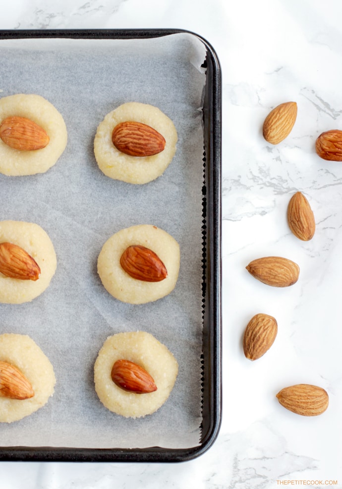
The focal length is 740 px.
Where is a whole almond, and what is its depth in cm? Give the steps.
Location: (304, 399)
Edges: (276, 396), (328, 402)
Size in the image = √((328 − 276)² + (402 − 396)²) = 52 px
Physical size ≈ 2.4 cm
Depth = focal length × physical size / size in the image = 740 × 2.4 / 52 = 34.2 cm
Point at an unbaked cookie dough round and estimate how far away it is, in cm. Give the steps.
Location: (144, 359)
Edges: (123, 415), (145, 332)
Size in the image = √((145 − 123)² + (415 − 332)²) = 86 px
Physical size ≈ 3.8 cm
Depth = focal length × physical size / size in the image = 740 × 3.8 / 86 = 32.7 cm
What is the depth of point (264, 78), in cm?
35.2
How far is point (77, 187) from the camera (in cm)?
34.0
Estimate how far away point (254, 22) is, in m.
0.352
